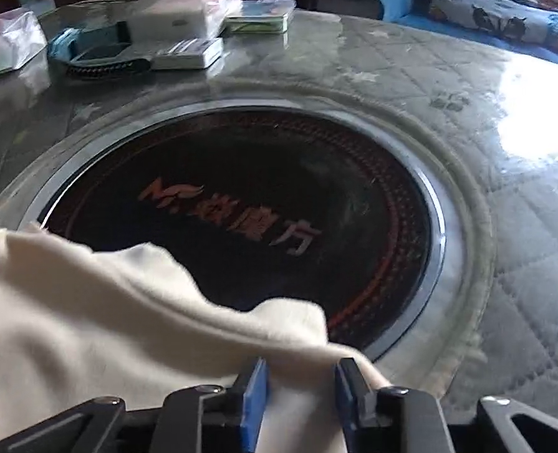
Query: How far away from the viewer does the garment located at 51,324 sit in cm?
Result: 17.2 cm.
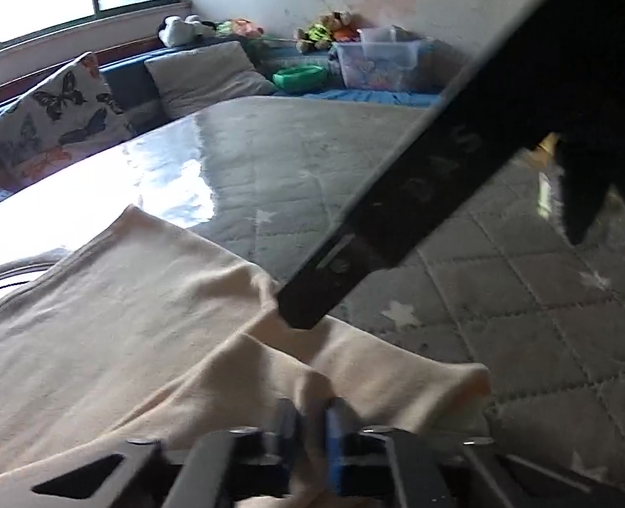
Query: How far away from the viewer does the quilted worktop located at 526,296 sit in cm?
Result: 23.9 cm.
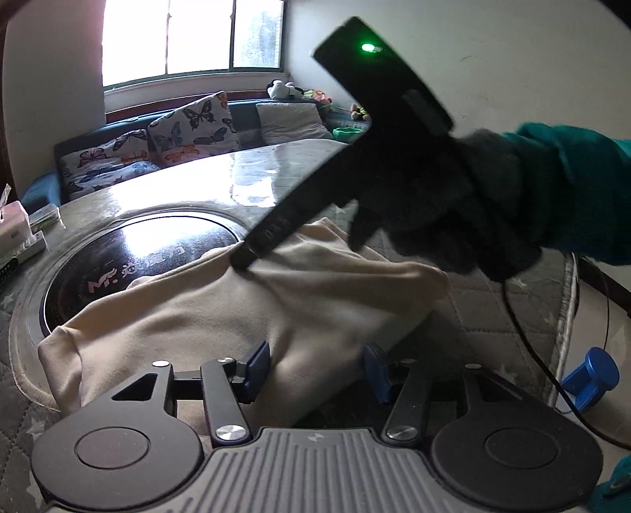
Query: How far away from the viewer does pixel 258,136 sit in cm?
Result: 221.1 cm.
